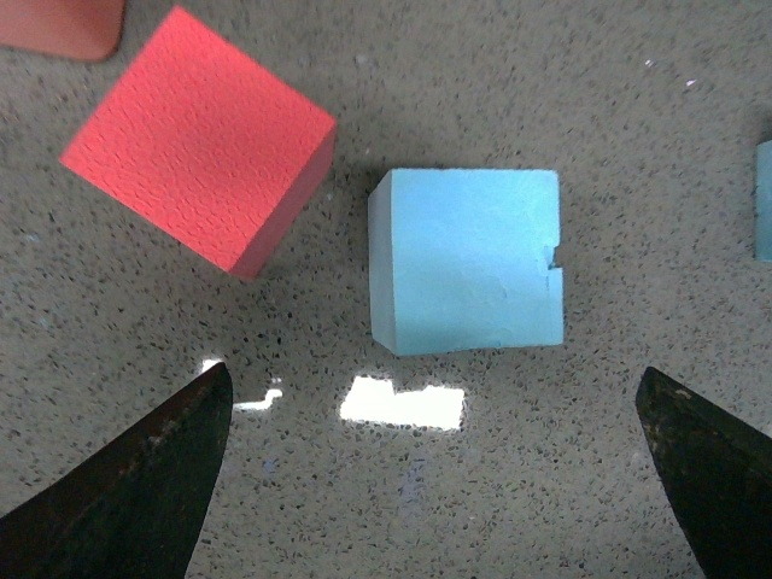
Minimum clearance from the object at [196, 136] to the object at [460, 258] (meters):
0.019
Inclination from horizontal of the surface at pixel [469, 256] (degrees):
1
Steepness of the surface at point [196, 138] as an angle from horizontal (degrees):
2
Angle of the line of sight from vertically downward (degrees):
10
